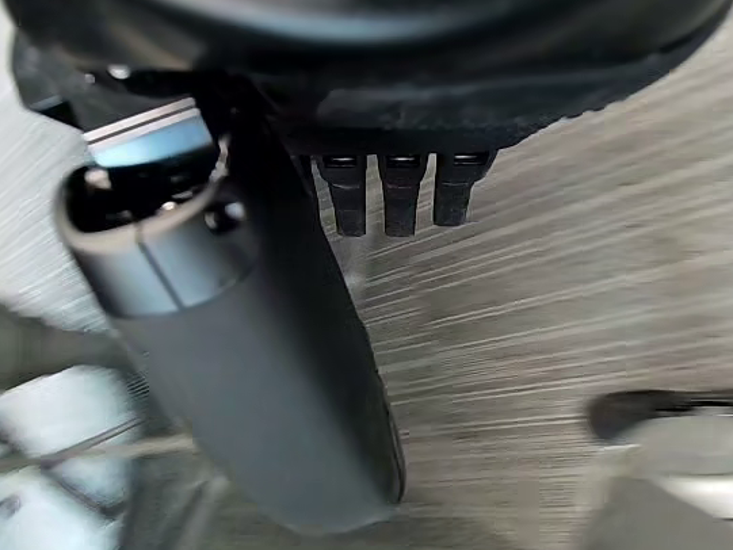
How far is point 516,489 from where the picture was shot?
59.0 centimetres

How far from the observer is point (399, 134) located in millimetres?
90

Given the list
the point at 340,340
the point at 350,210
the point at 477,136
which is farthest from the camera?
the point at 350,210

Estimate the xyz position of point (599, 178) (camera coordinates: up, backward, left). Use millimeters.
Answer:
(134, -560, -322)

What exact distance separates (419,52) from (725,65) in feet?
2.239

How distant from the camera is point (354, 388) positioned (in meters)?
0.069

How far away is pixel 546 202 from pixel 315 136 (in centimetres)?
58.3

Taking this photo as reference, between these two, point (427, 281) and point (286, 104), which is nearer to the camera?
point (286, 104)

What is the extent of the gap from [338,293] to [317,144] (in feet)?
0.125

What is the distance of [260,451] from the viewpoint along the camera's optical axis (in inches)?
2.52

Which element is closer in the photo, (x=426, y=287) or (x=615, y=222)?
(x=615, y=222)

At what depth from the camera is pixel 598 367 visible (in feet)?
1.792

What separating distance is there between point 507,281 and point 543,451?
245mm

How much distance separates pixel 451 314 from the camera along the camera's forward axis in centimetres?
65.9

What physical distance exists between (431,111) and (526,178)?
613mm

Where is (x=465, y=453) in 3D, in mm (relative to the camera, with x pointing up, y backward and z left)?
(-274, -631, -151)

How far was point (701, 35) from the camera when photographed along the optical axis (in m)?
0.050

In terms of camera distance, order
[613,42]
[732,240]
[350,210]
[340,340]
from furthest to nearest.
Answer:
[732,240] → [350,210] → [340,340] → [613,42]

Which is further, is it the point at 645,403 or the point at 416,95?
the point at 645,403

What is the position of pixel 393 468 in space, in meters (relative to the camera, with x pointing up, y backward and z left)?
(-0.039, -0.083, -0.005)

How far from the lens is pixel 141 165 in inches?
2.12

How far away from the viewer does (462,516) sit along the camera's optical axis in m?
0.627

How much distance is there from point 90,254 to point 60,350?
35.5 centimetres
